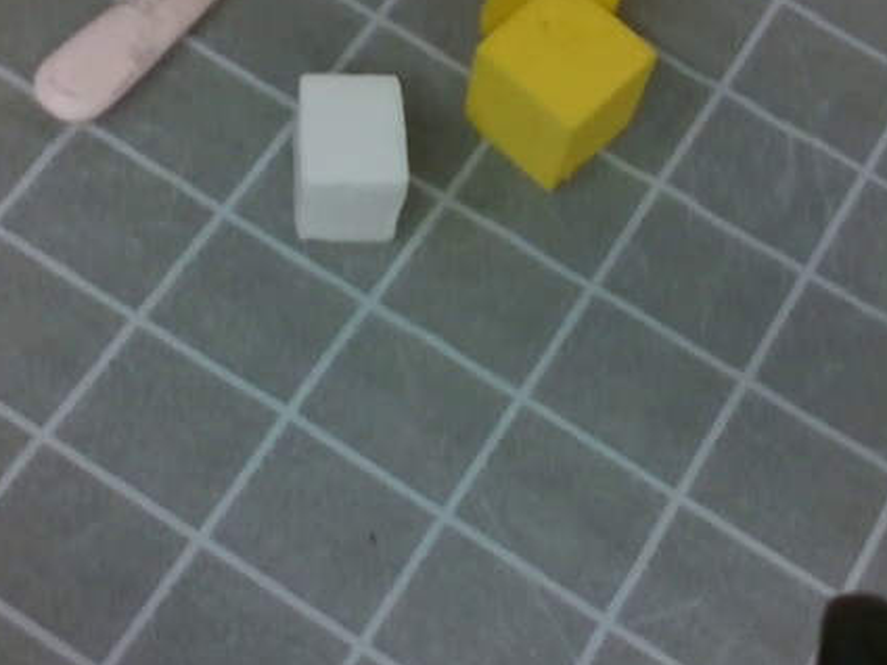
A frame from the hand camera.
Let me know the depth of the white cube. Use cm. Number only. 32
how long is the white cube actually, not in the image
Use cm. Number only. 5
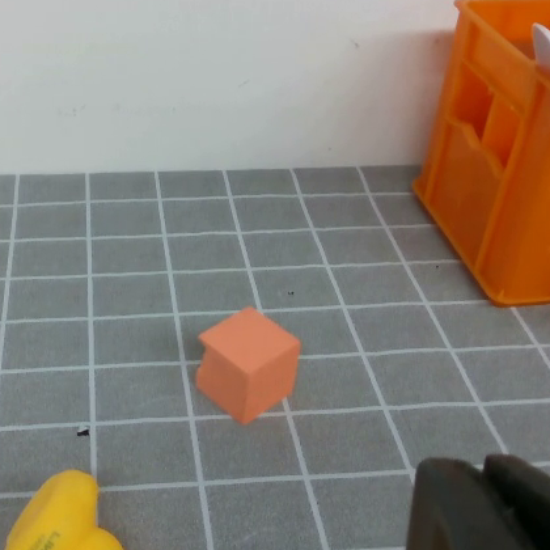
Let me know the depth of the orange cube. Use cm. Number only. 38
